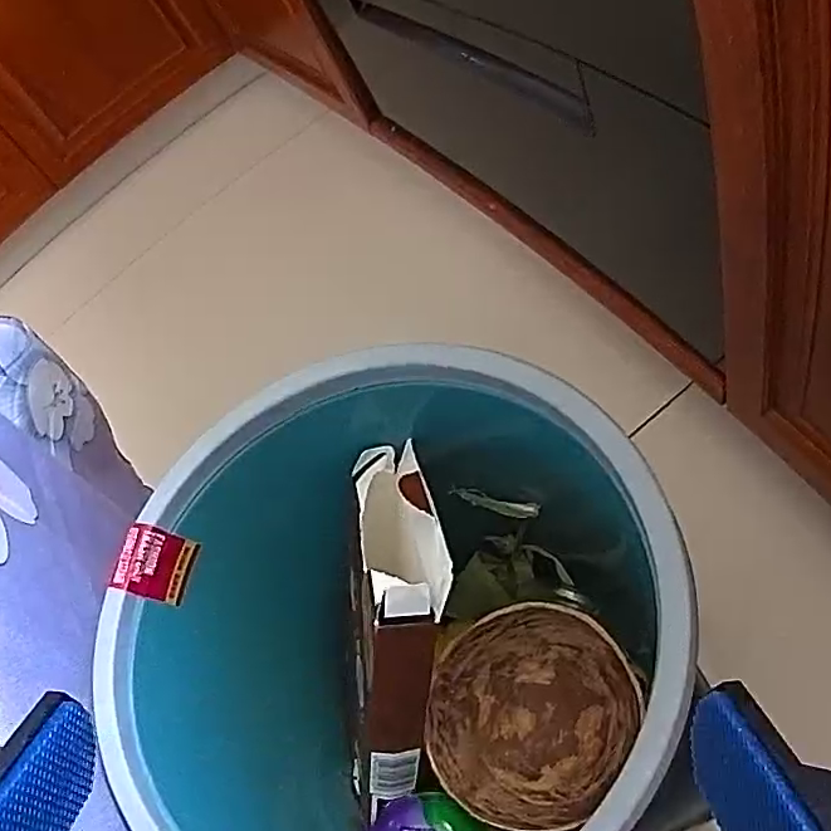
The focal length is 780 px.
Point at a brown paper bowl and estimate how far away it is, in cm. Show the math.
Position in the image: (533, 710)
Opposite edges: (478, 817), (581, 612)
Span in the image = √((581 - 478)² + (817 - 612)²) = 229 px
Actual span ≈ 10.5 cm
Depth = focal length · actual span / span in the image = 780 · 10.5 / 229 = 35.8 cm
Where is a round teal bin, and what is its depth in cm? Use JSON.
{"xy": [219, 694], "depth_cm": 36.3}
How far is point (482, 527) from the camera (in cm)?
41.0
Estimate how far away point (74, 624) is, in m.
0.350
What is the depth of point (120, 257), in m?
1.201
